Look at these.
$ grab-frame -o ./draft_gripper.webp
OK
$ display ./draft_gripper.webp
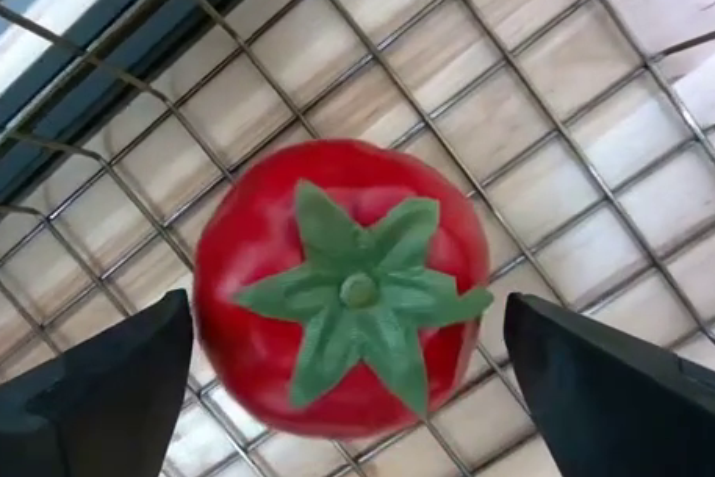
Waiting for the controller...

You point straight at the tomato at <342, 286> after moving 0.3 cm to the left and 1.2 cm up.
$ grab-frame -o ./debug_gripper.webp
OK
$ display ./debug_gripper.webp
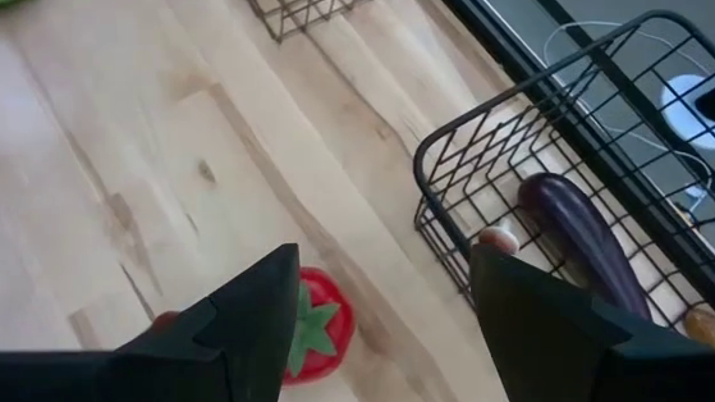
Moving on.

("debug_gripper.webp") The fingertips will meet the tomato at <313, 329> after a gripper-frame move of 3.5 cm to the left, 9.6 cm down and 9.6 cm forward.
